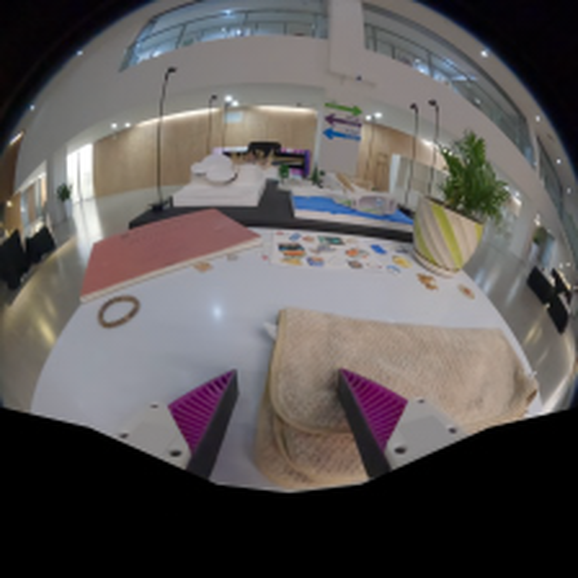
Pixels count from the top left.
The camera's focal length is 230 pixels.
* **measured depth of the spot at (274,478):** 12.6 cm
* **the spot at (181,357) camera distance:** 21.5 cm
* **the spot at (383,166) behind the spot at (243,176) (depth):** 384.9 cm
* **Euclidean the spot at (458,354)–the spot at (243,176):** 94.9 cm
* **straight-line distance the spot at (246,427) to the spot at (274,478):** 5.5 cm
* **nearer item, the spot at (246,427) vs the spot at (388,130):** The spot at (246,427)
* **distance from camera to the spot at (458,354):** 20.4 cm
